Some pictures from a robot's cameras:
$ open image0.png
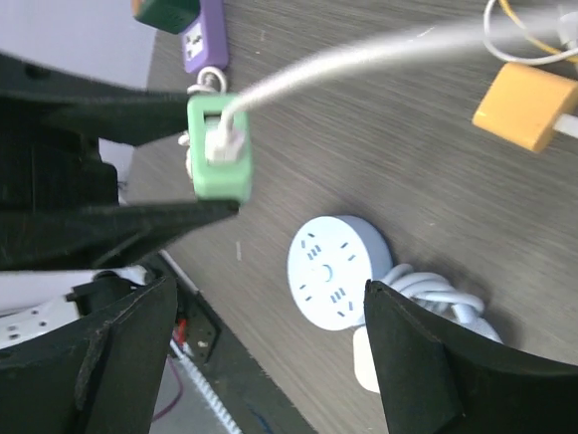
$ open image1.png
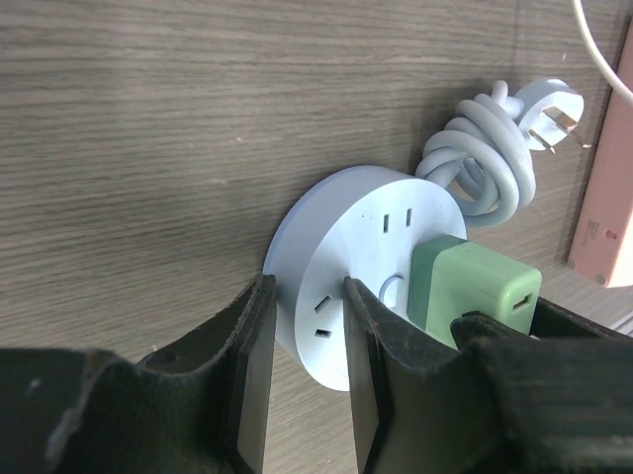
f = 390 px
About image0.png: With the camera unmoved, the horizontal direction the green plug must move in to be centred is right.
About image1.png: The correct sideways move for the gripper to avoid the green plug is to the left.
